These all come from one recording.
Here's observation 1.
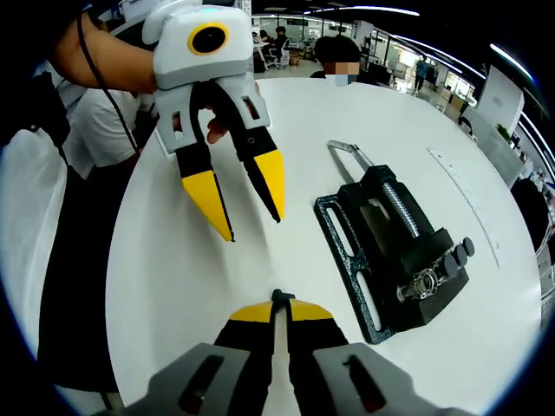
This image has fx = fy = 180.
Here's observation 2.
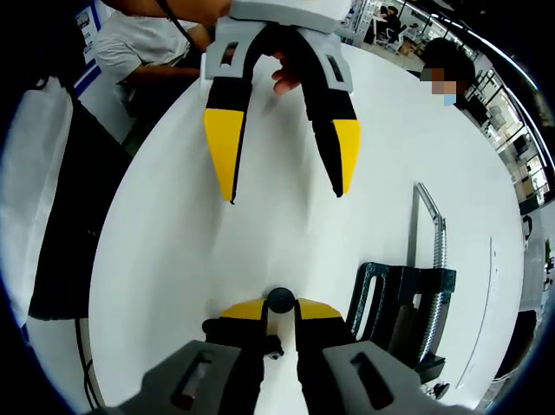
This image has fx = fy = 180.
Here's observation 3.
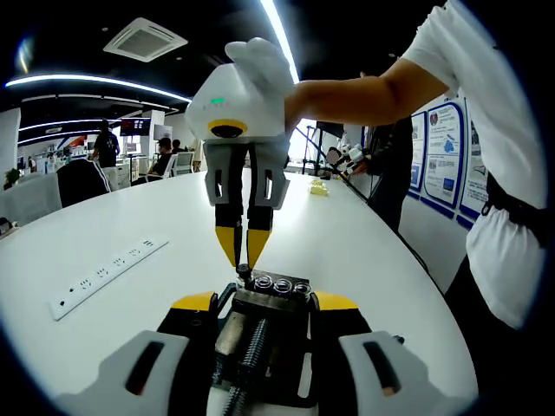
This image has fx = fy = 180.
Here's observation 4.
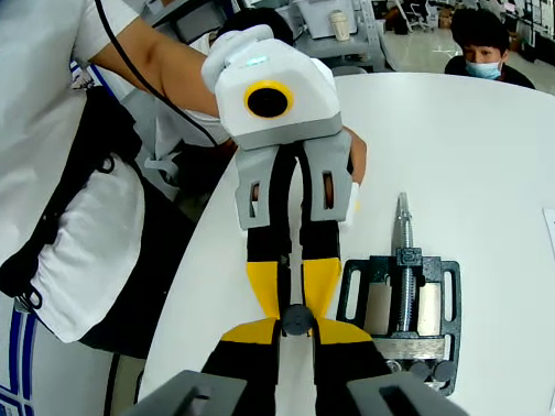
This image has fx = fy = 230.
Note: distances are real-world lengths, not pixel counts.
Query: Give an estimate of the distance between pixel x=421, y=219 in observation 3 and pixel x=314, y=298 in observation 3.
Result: 250 centimeters
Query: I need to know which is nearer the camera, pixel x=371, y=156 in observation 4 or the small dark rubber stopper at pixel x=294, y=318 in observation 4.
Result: The small dark rubber stopper at pixel x=294, y=318 in observation 4
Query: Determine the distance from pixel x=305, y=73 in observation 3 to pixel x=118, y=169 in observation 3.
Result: 406 centimeters
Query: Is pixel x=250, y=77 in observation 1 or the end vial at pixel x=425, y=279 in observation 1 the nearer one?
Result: The end vial at pixel x=425, y=279 in observation 1
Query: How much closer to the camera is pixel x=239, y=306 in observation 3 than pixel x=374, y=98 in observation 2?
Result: 4 centimeters
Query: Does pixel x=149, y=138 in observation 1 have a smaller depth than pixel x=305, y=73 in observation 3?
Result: Yes
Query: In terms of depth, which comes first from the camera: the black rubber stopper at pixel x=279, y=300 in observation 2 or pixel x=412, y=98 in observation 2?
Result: The black rubber stopper at pixel x=279, y=300 in observation 2
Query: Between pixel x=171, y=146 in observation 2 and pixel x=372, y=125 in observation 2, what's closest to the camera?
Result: Pixel x=171, y=146 in observation 2
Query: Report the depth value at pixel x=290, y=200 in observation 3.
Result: 75 centimeters
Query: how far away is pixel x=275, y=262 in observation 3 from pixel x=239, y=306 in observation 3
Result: 16 centimeters
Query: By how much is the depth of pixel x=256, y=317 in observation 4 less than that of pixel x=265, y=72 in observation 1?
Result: 264 centimeters
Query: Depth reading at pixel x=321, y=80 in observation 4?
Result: 11 centimeters
